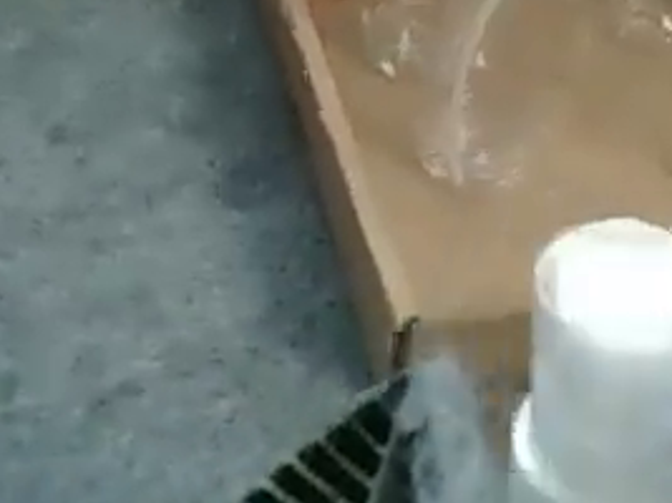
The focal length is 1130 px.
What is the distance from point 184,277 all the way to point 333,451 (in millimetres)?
212

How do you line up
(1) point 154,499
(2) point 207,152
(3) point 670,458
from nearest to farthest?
(3) point 670,458 → (1) point 154,499 → (2) point 207,152

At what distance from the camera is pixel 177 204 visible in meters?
0.340

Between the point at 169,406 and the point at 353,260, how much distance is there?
0.201ft

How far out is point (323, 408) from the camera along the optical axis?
30.3cm

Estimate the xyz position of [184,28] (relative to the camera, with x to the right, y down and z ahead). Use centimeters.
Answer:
(-4.8, -7.2, 38.0)

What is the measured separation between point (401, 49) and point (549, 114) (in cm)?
5.4

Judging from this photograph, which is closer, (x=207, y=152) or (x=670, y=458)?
(x=670, y=458)

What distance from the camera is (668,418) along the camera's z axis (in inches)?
4.49

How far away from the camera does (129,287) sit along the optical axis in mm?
323

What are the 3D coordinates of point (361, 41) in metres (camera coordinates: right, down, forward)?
(0.008, -0.071, 0.386)

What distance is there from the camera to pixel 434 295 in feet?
1.082

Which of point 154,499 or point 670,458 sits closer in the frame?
point 670,458

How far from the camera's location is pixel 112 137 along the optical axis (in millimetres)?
354

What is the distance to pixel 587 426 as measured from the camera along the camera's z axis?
0.383 feet

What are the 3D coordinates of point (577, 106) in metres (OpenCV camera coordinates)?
(0.080, -0.049, 0.372)

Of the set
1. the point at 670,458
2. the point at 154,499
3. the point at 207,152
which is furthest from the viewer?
the point at 207,152

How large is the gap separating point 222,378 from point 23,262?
0.066m

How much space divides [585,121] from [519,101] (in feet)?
0.081

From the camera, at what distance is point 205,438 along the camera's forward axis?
298 millimetres

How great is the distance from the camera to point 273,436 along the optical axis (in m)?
0.298

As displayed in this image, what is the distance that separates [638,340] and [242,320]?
214 millimetres
